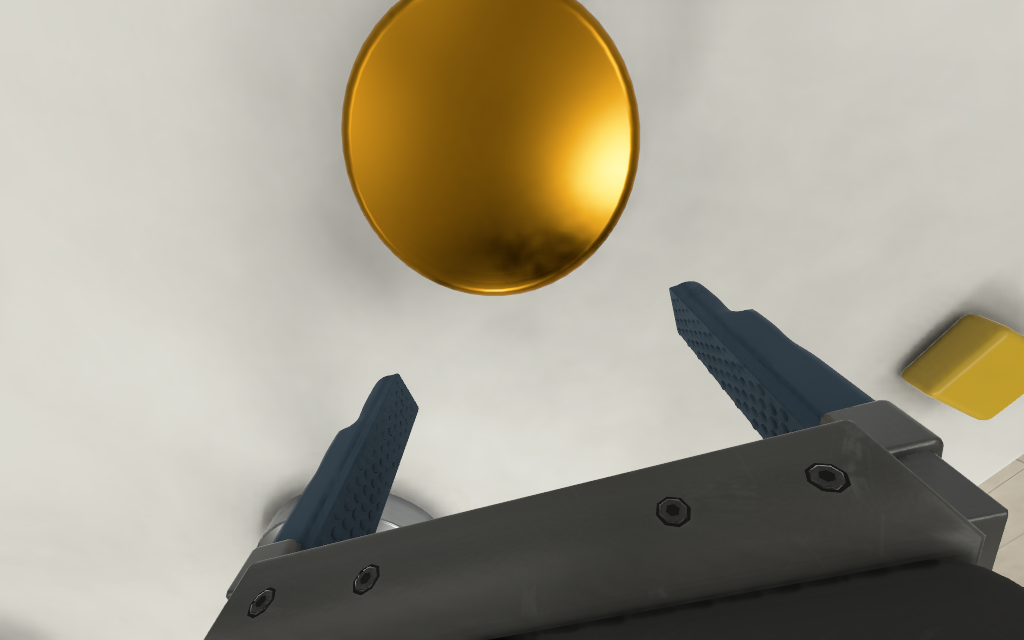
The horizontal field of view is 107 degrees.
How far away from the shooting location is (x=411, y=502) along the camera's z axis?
0.973 feet

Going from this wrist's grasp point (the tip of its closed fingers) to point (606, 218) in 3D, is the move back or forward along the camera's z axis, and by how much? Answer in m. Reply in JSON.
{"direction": "back", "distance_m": 0.041}

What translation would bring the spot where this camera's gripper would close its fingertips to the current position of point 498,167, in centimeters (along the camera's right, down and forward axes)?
(-1.2, -5.6, -4.7)

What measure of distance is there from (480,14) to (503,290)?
2.80 inches

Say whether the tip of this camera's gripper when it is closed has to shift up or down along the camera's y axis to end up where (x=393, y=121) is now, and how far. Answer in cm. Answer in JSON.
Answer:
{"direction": "up", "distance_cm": 6.6}

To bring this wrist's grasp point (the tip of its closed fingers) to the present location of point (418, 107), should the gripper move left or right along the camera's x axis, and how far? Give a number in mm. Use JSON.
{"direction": "left", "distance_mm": 33}

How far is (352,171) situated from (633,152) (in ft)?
0.257

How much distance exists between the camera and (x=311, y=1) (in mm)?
161

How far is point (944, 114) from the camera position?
17.7 centimetres

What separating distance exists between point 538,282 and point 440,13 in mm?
73

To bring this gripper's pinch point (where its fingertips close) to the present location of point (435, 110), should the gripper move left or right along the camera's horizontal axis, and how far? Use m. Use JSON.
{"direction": "left", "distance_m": 0.029}

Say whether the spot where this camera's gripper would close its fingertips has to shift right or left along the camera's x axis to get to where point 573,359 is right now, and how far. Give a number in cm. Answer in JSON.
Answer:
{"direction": "right", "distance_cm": 2.9}

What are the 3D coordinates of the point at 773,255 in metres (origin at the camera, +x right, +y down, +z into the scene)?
(0.141, -0.035, 0.207)

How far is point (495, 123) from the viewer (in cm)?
10.2

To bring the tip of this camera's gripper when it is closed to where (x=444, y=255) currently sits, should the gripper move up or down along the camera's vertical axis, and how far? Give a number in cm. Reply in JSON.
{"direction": "up", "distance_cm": 3.3}

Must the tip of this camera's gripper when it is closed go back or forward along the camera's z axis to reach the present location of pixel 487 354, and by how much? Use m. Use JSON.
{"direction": "forward", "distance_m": 0.083}

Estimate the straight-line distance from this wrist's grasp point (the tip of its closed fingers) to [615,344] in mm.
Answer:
96

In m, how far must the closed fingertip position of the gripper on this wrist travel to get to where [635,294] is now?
0.093

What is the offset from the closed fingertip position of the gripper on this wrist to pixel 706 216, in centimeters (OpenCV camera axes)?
(9.2, -6.7, 4.5)

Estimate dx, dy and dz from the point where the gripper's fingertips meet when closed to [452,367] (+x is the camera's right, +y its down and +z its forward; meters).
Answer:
(-0.046, 0.017, 0.087)
